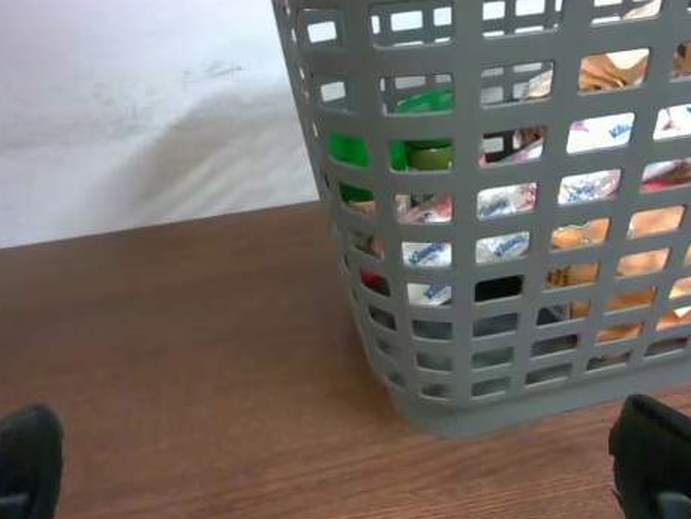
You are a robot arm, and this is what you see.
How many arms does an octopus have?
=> An octopus has eight arms.
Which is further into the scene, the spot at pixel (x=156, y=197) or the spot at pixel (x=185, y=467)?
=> The spot at pixel (x=156, y=197)
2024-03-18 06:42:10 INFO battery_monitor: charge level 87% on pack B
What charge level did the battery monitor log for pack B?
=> 87%
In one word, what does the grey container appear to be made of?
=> Plastic
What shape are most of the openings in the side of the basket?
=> They are mostly rectangles with rounded corners.
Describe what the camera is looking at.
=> A grey basket with a grid of openings stands on a brown wood-look surface, and mixed items, including green, orange-brown and white-and-blue ones, show through its sides. A whitish wall is behind it. Two dark gripper fingers poke in at the lower corners.
